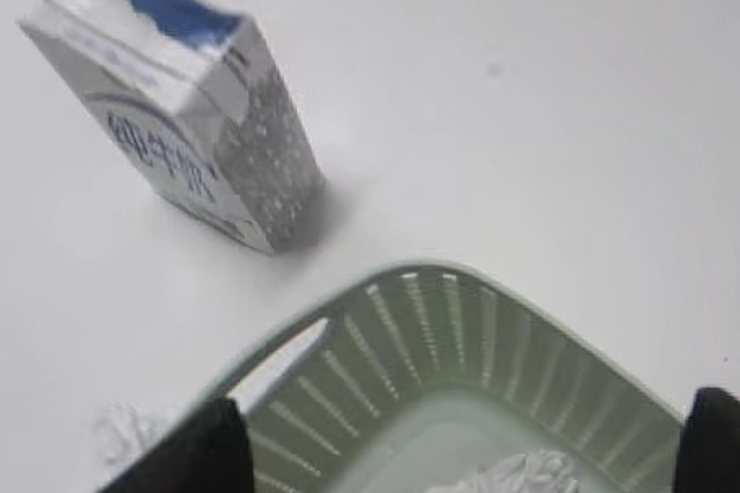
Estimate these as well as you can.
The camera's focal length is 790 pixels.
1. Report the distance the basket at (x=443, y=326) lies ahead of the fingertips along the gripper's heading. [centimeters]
Something like 13.1 cm.
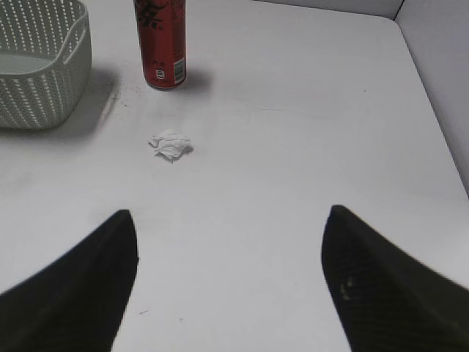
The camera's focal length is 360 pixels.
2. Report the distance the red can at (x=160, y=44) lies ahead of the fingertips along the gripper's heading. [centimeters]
Something like 33.4 cm.
